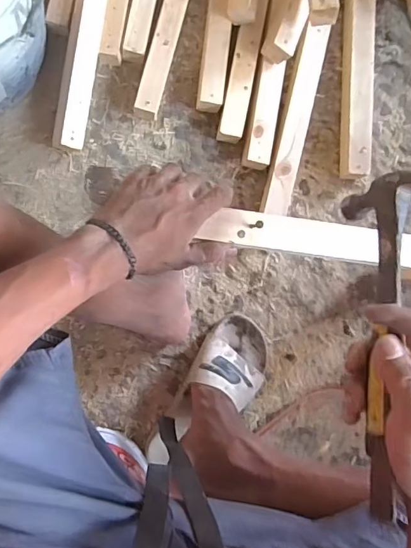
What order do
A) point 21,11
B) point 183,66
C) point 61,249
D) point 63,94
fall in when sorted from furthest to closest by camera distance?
1. point 183,66
2. point 63,94
3. point 21,11
4. point 61,249

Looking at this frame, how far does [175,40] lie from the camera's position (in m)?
0.721

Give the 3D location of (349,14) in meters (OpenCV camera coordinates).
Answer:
(0.228, -0.417, 0.771)

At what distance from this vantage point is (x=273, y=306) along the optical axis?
0.750 m

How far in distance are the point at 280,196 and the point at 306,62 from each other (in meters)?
0.211

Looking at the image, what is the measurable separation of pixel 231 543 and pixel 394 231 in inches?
12.05

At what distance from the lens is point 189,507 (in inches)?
17.87

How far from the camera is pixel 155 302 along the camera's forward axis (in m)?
0.603

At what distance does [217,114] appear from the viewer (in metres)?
0.743

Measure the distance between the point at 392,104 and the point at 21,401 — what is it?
2.419ft

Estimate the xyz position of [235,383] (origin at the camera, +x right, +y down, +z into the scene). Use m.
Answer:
(0.041, 0.154, 0.673)

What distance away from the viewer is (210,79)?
0.720 m

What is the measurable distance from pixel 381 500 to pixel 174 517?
189mm

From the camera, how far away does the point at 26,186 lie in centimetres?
69.7

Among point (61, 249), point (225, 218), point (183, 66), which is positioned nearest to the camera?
point (61, 249)

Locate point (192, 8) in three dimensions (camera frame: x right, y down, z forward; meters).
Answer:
(-0.022, -0.434, 0.757)

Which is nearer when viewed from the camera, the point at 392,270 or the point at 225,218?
the point at 392,270

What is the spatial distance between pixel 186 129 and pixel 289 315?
33.5 centimetres

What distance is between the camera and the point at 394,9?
81.0 centimetres

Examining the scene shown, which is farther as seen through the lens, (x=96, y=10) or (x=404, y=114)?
(x=404, y=114)

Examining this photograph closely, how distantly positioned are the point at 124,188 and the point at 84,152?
0.326 meters

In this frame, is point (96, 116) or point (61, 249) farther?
point (96, 116)

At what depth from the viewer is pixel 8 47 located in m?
0.564
